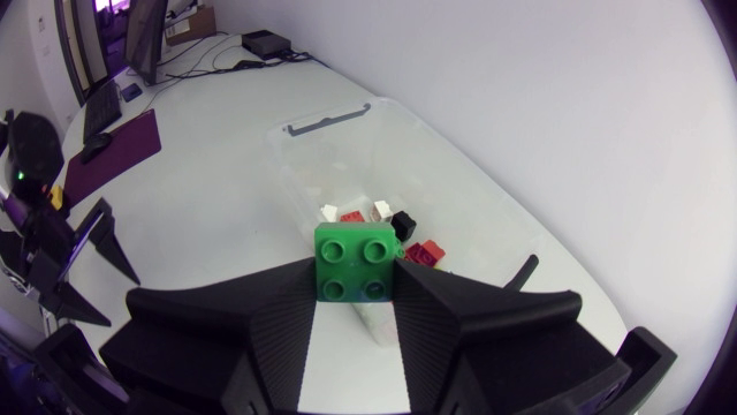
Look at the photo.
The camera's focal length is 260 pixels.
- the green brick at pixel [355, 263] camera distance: 0.10 m
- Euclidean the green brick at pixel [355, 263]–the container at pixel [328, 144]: 0.26 m
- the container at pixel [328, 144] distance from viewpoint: 0.34 m
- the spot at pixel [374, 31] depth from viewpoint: 0.60 m
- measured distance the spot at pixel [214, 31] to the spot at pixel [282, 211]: 2.03 m
